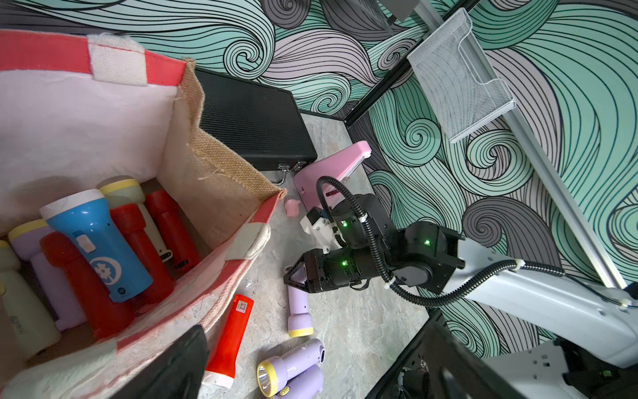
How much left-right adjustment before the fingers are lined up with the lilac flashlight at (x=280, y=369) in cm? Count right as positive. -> -5.5
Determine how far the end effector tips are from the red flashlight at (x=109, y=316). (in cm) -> 28.5
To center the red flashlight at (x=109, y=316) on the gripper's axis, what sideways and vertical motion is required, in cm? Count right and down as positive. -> (-23.0, +13.0)
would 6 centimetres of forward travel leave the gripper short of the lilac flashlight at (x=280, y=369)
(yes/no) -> yes
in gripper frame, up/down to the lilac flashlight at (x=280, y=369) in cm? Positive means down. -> +29.1
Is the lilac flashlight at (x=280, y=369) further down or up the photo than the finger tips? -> down
